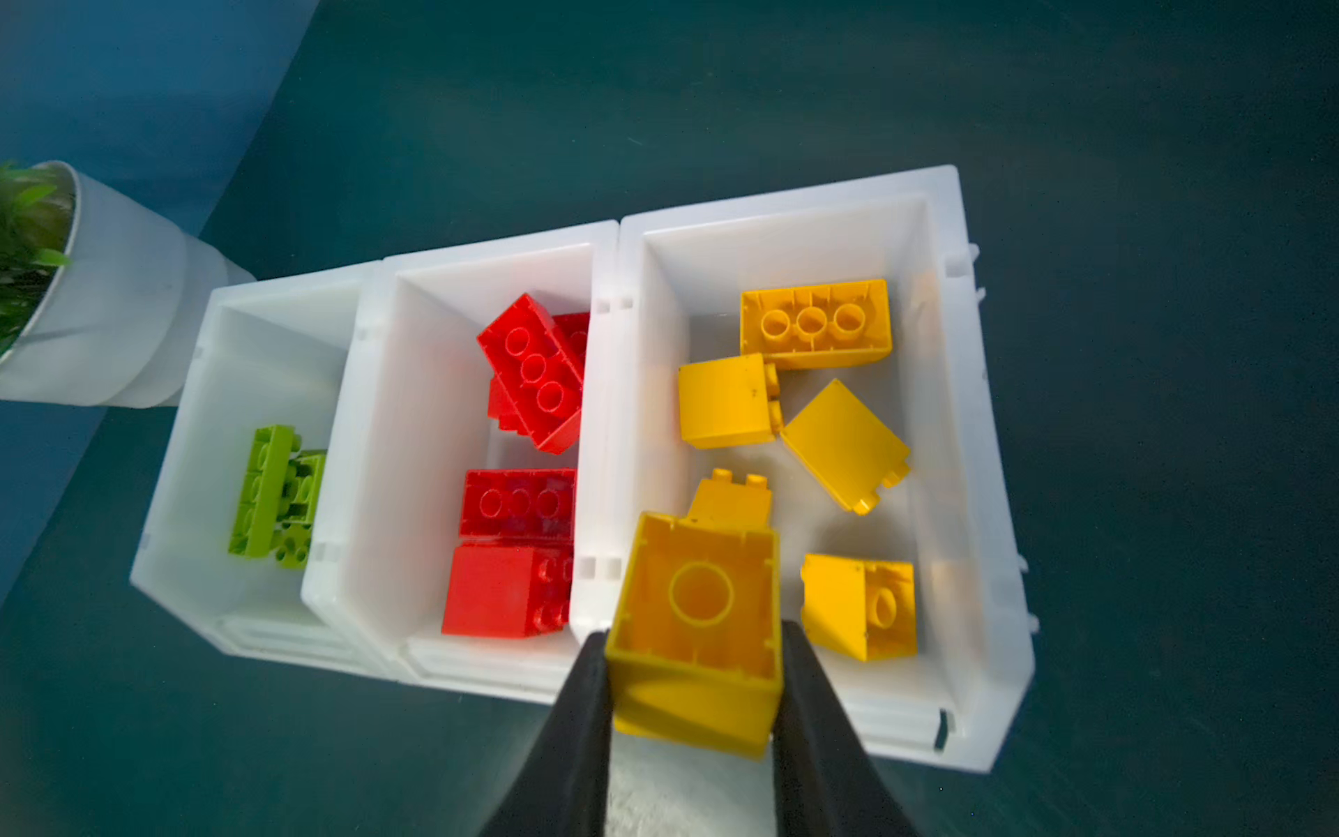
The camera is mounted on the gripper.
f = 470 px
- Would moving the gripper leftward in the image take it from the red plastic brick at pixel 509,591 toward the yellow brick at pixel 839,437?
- no
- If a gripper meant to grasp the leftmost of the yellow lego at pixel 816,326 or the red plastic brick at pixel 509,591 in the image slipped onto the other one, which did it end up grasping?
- the yellow lego
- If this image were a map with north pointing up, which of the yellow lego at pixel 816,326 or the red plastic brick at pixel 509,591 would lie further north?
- the yellow lego
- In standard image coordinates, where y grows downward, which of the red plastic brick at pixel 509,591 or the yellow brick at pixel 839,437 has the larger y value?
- the red plastic brick
